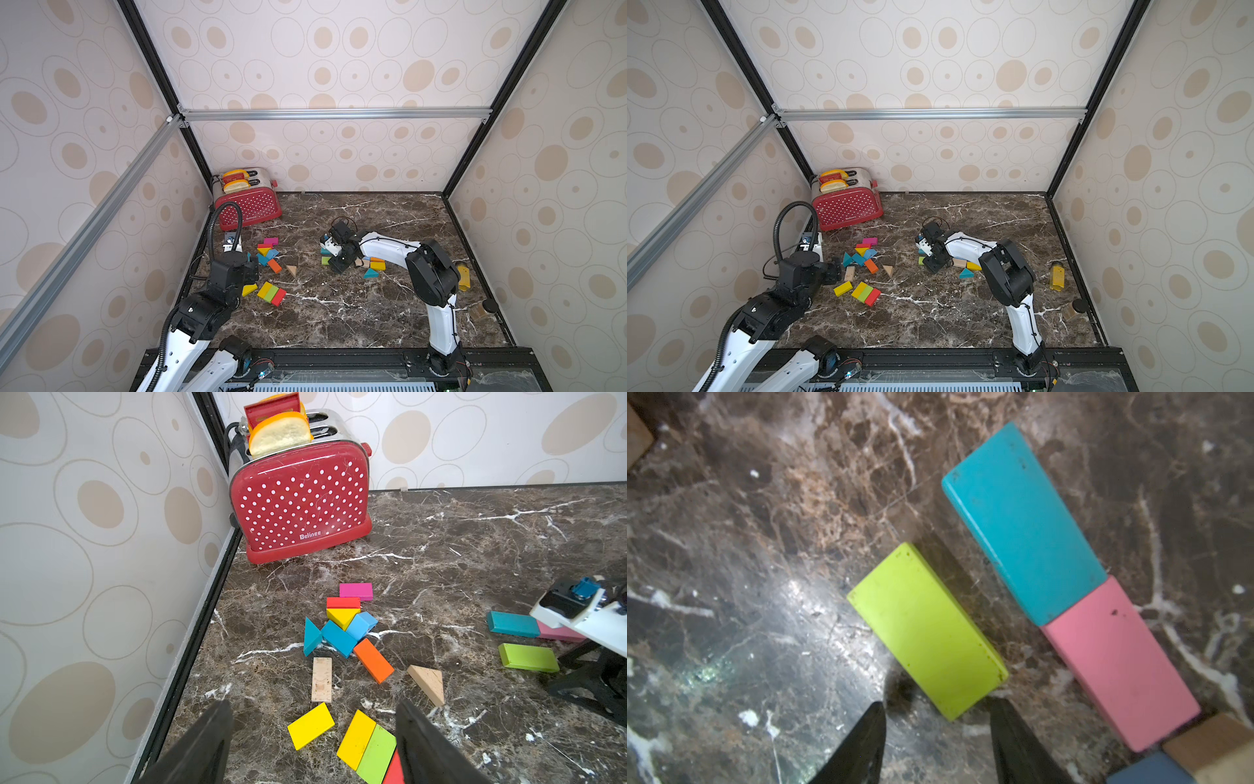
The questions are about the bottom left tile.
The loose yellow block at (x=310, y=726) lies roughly 0.242 metres from the fingertips.
